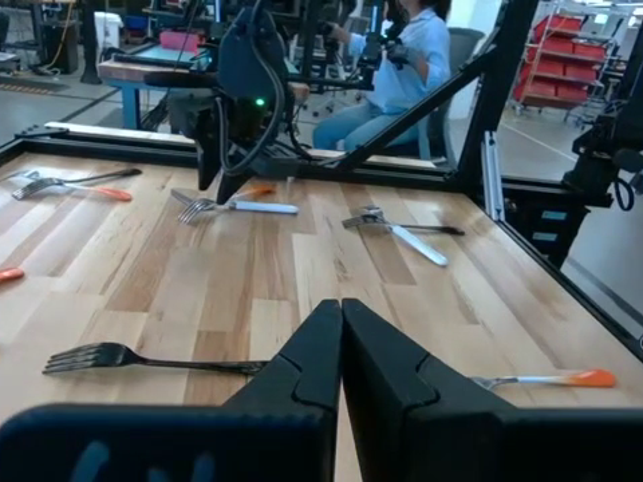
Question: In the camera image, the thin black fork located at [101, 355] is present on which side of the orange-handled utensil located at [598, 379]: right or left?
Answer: left

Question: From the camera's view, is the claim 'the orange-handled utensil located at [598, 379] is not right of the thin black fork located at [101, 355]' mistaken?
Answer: yes

